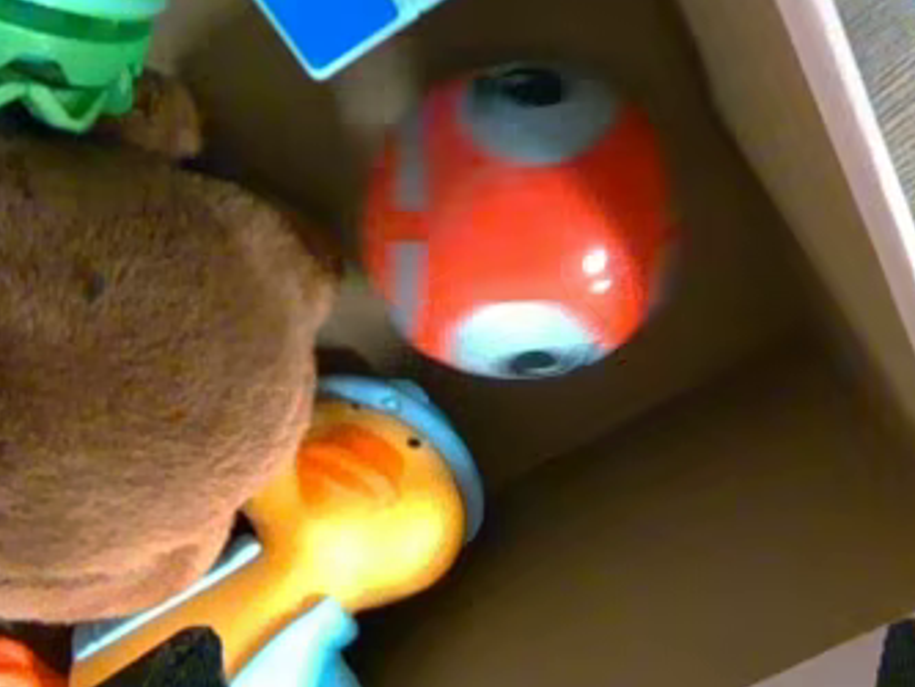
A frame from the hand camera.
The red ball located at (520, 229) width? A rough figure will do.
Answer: The red ball located at (520, 229): about 6 centimeters.
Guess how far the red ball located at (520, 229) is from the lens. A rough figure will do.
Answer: I'd estimate 15 centimeters.
